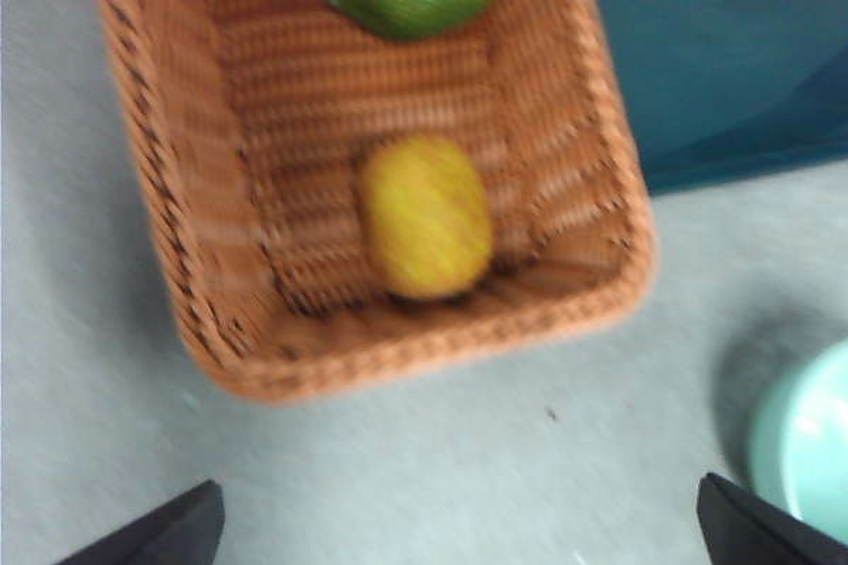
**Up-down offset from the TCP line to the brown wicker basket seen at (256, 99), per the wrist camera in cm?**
Roughly 7.1 cm up.

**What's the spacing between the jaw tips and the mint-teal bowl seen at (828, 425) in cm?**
I estimate 31.6 cm.

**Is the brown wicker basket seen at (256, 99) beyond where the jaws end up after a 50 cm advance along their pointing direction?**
nope

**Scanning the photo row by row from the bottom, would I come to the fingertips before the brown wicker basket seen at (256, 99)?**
Yep.

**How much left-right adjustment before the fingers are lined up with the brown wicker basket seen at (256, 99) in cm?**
Looks like 9.6 cm left.

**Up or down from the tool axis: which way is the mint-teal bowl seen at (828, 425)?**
It's down in the gripper's frame.

